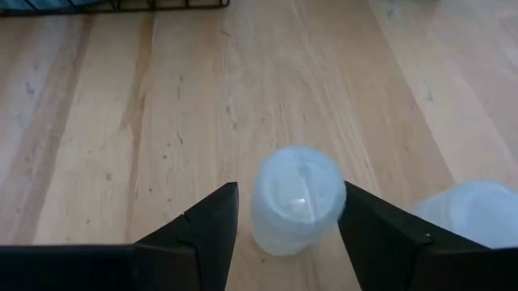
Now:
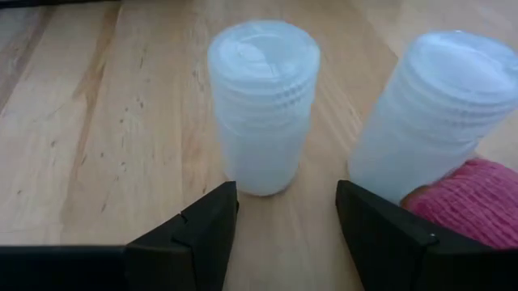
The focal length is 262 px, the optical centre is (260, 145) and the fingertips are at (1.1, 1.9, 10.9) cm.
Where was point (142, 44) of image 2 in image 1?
[178, 70]
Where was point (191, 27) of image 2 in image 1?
[223, 53]
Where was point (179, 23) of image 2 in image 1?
[212, 47]
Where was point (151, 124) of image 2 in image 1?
[190, 162]
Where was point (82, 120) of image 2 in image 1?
[131, 154]
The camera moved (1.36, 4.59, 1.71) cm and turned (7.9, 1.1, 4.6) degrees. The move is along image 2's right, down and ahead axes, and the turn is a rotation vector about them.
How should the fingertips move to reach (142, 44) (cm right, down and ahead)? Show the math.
In image 1: (178, 70)
Lens distortion: small
Without the rotation = (178, 70) rotated by (-7.9, -1.1, -4.6) degrees = (171, 114)
Parallax in y = 114 − 44 = 70 px
Pixels from centre = 114 − 145 = -31 px
Depth = (focal length × move down − pixels from centre × move ahead) / parallax = (262 × 4.59 − (-31) × 1.71) / 70 = (1202.58 − (-53.01)) / 70 = 1255.59 / 70 = 17.9 cm
Right of the camera = (x − centre x) × depth / focal length = (142 − 260) × 17.9 / 262 = -8.1 cm
Down from the camera = (y − centre y) × depth / focal length = (44 − 145) × 17.9 / 262 = -6.9 cm
Offset = (right, down, depth) − fingertips = (-8.1, -6.9, 17.9) − (1.1, 1.9, 10.9) = (-9.2, -8.8, 7.0) cm
Is that point where the fingertips would close? no
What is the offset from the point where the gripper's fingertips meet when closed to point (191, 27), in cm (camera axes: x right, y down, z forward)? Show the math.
In image 1: (223, 53)
Lens distortion: small
Without the rotation = (223, 53) rotated by (-7.9, -1.1, -4.6) degrees = (214, 95)
Parallax in y = 95 − 27 = 68 px
Pixels from centre = 95 − 145 = -50 px
Depth = (focal length × move down − pixels from centre × move ahead) / parallax = (262 × 4.59 − (-50) × 1.71) / 68 = (1202.58 − (-85.5)) / 68 = 1288.08 / 68 = 18.9 cm
Right of the camera = (x − centre x) × depth / focal length = (191 − 260) × 18.9 / 262 = -5.0 cm
Down from the camera = (y − centre y) × depth / focal length = (27 − 145) × 18.9 / 262 = -8.5 cm
Offset = (right, down, depth) − fingertips = (-5.0, -8.5, 18.9) − (1.1, 1.9, 10.9) = (-6.1, -10.4, 8.0) cm
Is that point where the fingertips would close? no
